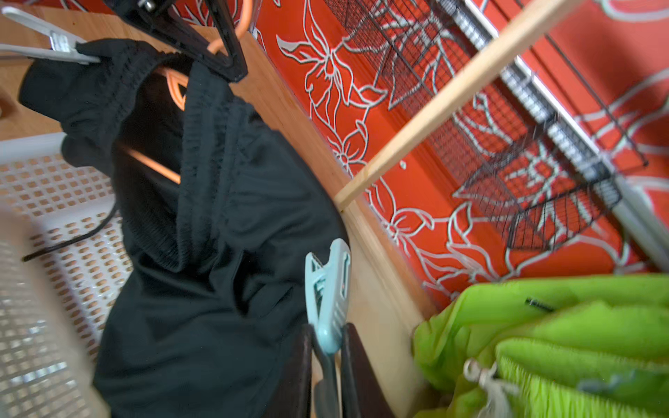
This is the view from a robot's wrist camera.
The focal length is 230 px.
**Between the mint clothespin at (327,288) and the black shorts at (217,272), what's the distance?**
21.3 cm

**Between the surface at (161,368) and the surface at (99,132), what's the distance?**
23.2 cm

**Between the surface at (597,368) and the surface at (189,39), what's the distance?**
48.8 cm

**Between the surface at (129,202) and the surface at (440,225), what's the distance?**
58.2 cm

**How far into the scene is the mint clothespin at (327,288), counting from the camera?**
9.9 cm

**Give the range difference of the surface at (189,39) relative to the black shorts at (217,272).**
-9.1 cm

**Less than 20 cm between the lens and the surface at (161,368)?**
no

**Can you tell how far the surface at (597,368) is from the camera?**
25.0 cm

